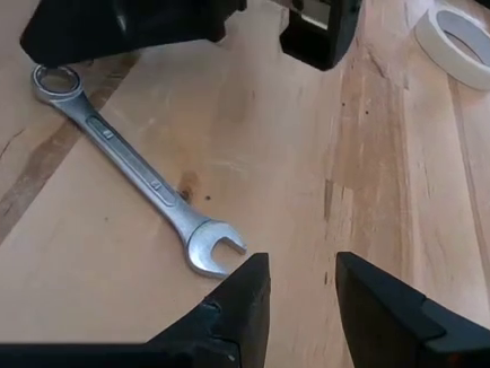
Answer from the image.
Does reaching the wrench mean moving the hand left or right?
left
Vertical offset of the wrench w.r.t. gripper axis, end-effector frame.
up 1.4 centimeters
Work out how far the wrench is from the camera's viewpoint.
15.5 centimeters
